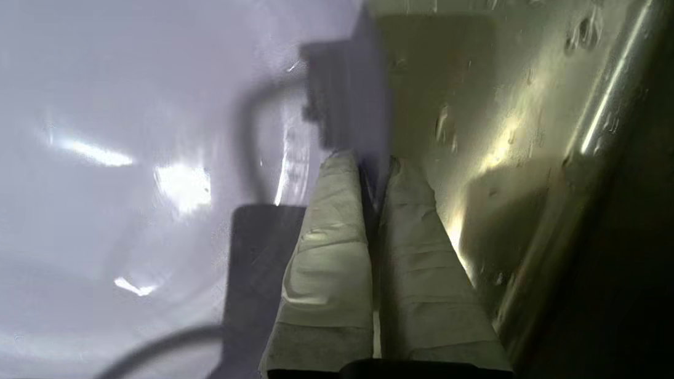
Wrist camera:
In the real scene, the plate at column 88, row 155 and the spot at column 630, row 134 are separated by 0.19 m, point to point.
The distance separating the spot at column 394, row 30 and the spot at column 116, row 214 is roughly 0.13 m.
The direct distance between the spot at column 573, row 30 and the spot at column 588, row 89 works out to 0.02 m.
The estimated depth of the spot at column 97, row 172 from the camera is 0.15 m.
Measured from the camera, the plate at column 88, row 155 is 0.15 m away.
